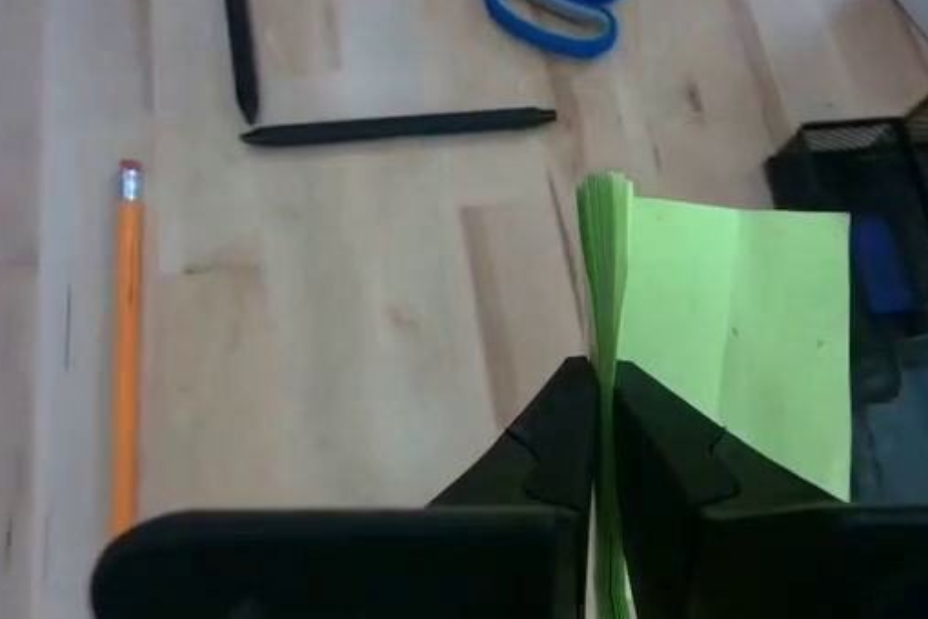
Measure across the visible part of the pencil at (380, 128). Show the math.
True size ~ 14.5 cm
Edges: (241, 139), (555, 116)
Apparent size = sqrt((555 - 241)**2 + (139 - 116)**2) = 315 px
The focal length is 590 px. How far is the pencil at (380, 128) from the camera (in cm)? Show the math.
Depth = focal length * true size / apparent size = 590 * 14.5 / 315 = 27.2 cm
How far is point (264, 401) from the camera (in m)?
0.24
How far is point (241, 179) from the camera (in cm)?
26.6
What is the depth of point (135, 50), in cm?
27.7
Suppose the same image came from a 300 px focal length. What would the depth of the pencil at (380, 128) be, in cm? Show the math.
Depth = focal length * true size / apparent size = 300 * 14.5 / 315 = 13.8 cm
